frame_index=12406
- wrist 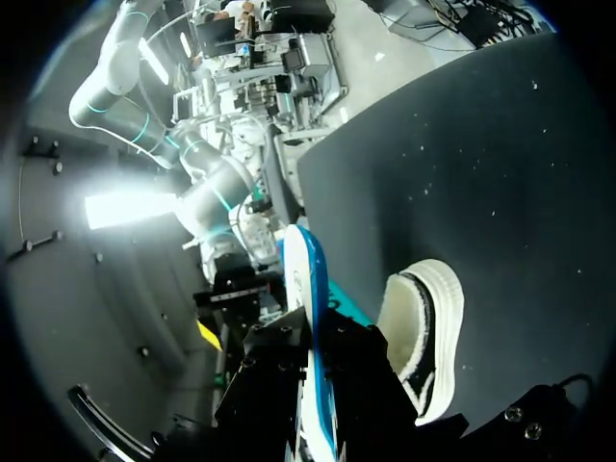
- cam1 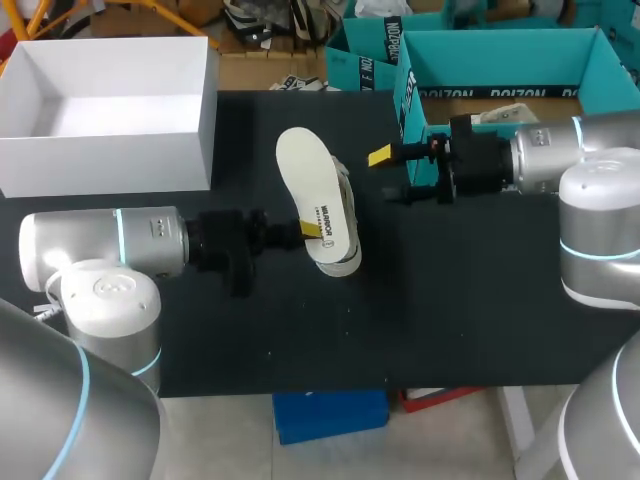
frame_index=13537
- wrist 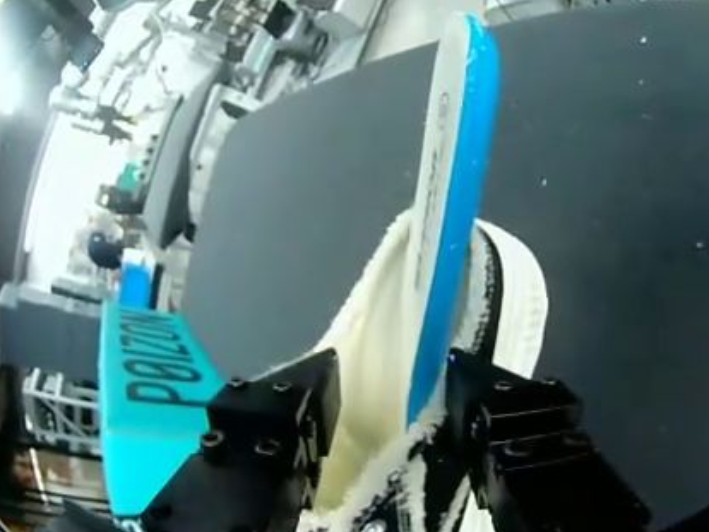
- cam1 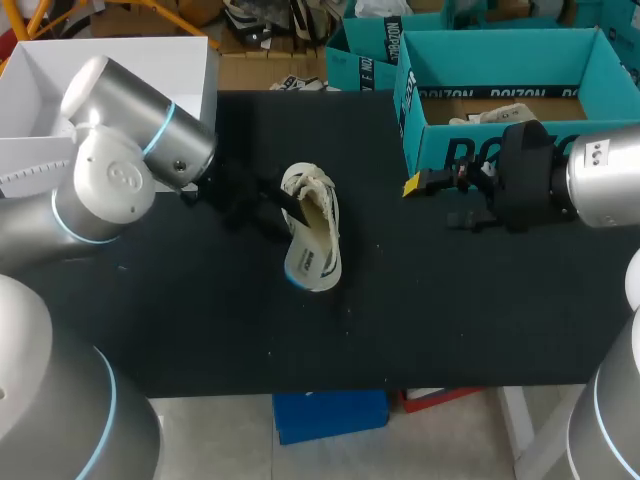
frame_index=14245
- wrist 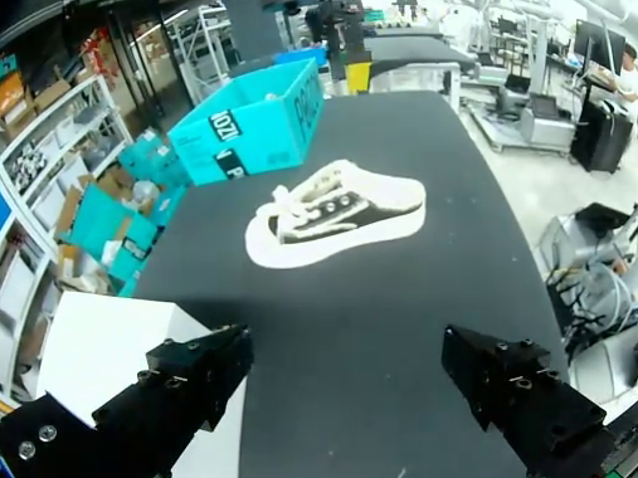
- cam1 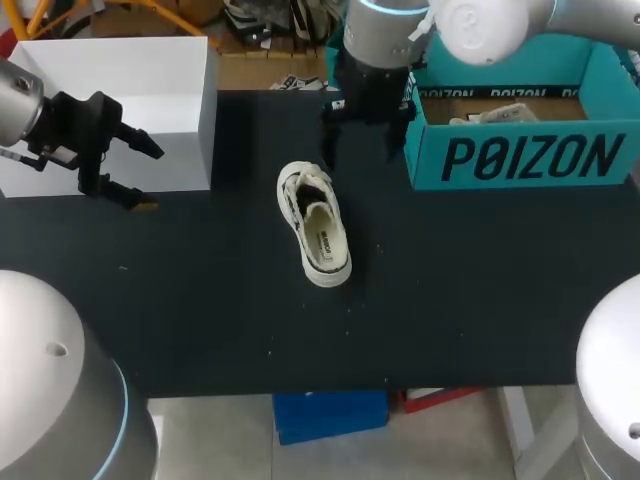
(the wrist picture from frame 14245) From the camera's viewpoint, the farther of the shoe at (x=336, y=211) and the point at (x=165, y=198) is the point at (x=165, y=198).
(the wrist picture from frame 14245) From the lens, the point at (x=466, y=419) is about 19 cm away.
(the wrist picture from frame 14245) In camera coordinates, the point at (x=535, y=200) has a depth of 120 cm.
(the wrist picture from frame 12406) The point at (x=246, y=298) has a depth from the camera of 28 cm.
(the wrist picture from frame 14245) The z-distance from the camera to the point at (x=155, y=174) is 183 cm.
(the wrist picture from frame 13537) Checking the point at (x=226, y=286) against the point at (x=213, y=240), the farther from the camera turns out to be the point at (x=213, y=240).
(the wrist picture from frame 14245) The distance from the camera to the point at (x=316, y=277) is 35 cm.
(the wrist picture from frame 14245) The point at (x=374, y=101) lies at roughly 71 cm from the camera.
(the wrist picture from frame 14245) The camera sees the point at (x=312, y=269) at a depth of 36 cm.
